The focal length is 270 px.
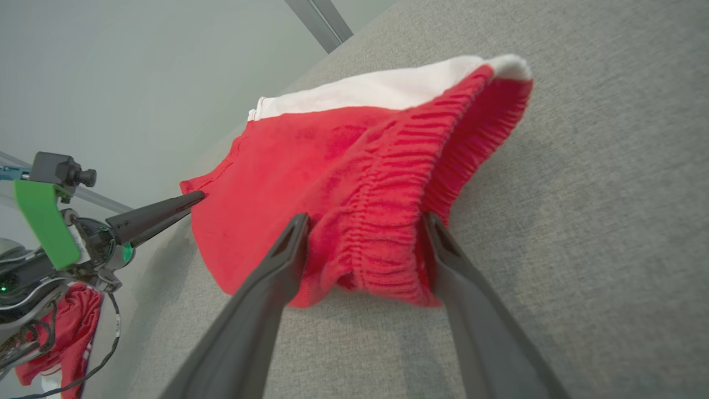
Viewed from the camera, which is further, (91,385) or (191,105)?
(191,105)

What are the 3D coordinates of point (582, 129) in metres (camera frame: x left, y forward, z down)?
(-0.095, 0.112, -0.029)

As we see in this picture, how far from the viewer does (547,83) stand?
0.130 meters

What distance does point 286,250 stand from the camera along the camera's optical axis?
86 millimetres

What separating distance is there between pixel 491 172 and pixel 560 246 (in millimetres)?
42

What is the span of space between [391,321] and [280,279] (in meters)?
0.069

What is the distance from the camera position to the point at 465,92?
87 millimetres

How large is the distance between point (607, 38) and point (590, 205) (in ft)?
0.287

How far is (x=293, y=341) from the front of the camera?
15.1cm

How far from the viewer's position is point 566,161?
111 millimetres

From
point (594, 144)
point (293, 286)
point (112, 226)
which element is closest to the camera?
point (293, 286)

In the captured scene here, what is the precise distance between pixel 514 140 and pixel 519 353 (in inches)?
3.96

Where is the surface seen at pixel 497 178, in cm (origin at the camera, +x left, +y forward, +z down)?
(-6.5, 12.4, -0.9)

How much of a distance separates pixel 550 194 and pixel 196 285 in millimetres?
264

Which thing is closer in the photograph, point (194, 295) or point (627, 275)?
point (627, 275)

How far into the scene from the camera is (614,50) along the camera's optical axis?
119mm

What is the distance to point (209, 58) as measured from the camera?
0.596 m

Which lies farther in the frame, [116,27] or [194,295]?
[116,27]

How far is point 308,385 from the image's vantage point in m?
0.136

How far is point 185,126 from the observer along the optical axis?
2.390 feet

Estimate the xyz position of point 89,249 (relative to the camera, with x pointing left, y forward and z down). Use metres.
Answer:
(0.207, 0.205, 0.039)

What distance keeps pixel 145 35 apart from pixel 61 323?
0.546 metres

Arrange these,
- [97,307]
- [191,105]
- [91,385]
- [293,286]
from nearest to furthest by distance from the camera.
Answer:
[293,286] → [91,385] → [97,307] → [191,105]
